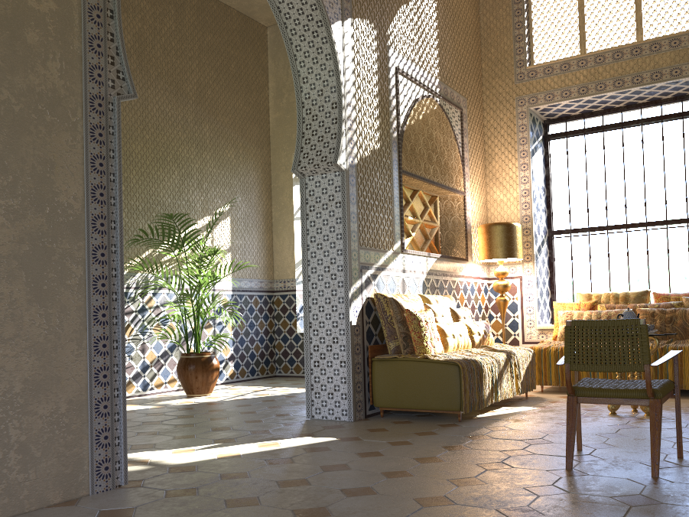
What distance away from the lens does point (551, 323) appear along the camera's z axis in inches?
506

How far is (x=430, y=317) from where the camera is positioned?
868 cm

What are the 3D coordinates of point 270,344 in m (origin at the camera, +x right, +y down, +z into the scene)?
(-1.65, 1.92, 15.02)

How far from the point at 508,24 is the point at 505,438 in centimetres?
862

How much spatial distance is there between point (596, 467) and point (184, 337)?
8070 mm

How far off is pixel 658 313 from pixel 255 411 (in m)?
6.27

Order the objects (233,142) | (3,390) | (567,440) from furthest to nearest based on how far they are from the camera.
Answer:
1. (233,142)
2. (567,440)
3. (3,390)

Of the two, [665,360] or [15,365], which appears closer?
[15,365]

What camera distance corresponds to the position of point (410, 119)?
10.1m

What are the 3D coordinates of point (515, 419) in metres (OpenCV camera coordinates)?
(2.05, 1.93, 8.01)

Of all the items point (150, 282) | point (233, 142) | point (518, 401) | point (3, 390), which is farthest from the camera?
point (233, 142)

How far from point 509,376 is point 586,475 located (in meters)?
3.99

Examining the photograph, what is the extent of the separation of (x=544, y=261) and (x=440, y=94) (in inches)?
150

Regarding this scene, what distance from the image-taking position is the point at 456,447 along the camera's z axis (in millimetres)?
6408

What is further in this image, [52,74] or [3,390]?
[52,74]

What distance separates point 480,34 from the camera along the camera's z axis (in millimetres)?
12973

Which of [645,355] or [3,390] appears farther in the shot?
[645,355]

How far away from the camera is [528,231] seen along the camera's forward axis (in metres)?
12.2

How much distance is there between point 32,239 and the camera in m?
4.82

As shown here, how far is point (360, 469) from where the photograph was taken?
5623mm

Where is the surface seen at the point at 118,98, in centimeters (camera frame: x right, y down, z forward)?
(-182, -129, 554)

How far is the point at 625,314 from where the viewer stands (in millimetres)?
8268

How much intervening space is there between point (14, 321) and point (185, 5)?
10492 millimetres
